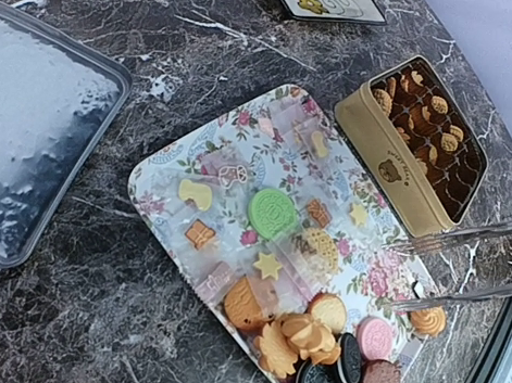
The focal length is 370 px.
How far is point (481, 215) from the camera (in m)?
0.49
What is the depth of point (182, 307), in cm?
26.2
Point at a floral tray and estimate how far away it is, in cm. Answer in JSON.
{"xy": [266, 132], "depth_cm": 33.2}
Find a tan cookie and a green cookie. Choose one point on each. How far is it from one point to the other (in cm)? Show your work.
Tan cookie: at (278, 358), depth ≈ 26.1 cm
Green cookie: at (271, 208), depth ≈ 30.2 cm
Difference across the image ≈ 11.1 cm
Depth difference = 30.2 − 26.1 = 4.1 cm
Straight-line distance = √(difference across the image² + depth difference²) = √(11.1² + 4.1²) = 11.8 cm
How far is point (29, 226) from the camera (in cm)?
22.4
